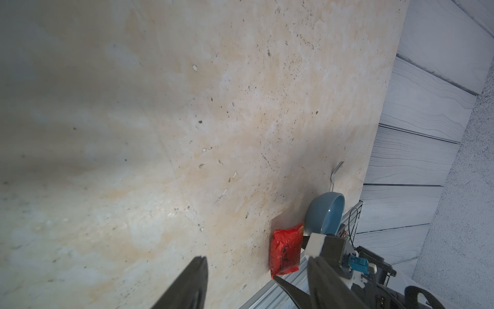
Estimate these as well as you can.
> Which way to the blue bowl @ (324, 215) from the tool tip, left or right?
Right.
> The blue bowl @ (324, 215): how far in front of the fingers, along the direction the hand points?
18 cm.
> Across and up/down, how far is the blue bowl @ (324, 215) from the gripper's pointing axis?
13 cm right and 14 cm down.
